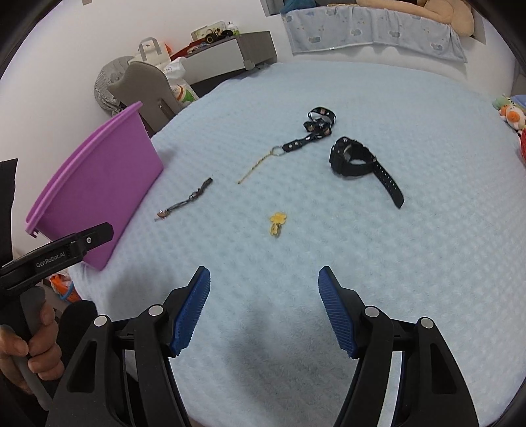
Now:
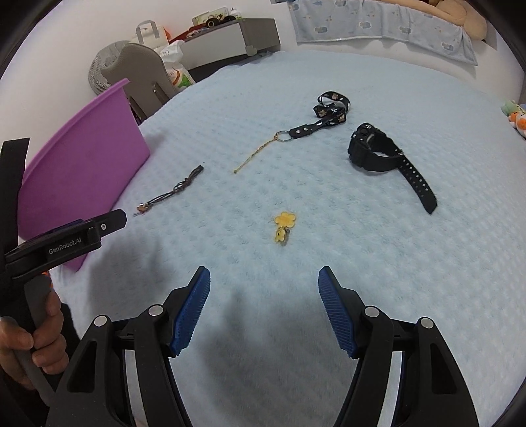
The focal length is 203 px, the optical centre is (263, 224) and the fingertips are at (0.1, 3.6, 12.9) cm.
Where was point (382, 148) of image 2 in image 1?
[360, 155]
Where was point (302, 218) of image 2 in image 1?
[291, 217]
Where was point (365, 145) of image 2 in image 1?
[341, 156]
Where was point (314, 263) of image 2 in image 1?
[299, 250]
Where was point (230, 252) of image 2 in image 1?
[237, 245]
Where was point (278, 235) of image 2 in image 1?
[272, 230]
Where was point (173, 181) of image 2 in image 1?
[187, 191]
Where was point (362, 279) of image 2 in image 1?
[337, 261]
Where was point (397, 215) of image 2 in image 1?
[368, 211]
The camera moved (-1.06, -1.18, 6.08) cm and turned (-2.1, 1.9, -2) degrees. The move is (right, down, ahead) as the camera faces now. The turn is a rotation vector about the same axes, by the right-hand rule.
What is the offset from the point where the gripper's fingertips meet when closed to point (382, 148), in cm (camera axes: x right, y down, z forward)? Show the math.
Same point in image 1: (360, 155)
Lens distortion: too large to triangulate
Estimated depth ≈ 22.4 cm
Right of the camera ≈ 15.9 cm
Down from the camera ≈ -10.3 cm
From the fingertips = (right, down, depth) - fingertips = (15.9, -10.3, 22.4) - (0.1, 3.6, 12.9) = (15.8, -13.9, 9.5) cm
Between the fingers? no
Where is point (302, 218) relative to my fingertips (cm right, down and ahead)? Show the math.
Same point in image 1: (291, 217)
Lens distortion: small
Without the rotation = (291, 217) rotated by (2.1, -1.9, 2) degrees = (285, 210)
Parallax in x = 285 - 302 = -17 px
Pixels from centre = 285 - 263 = 22 px
Depth = (focal length * move right - pixels from centre * move ahead) / parallax = (203 * (-1.06) - 22 * 6.08) / (-17) = (-215.18 - 133.76) / (-17) = -348.94 / (-17) = 20.5 cm
Right of the camera = (x - centre x) * depth / focal length = (302 - 263) * 20.5 / 203 = 3.9 cm
Down from the camera = (y - centre y) * depth / focal length = (218 - 224) * 20.5 / 203 = -0.6 cm
From the fingertips = (right, down, depth) - fingertips = (3.9, -0.6, 20.5) - (0.1, 3.6, 12.9) = (3.8, -4.2, 7.6) cm
Between the fingers? no
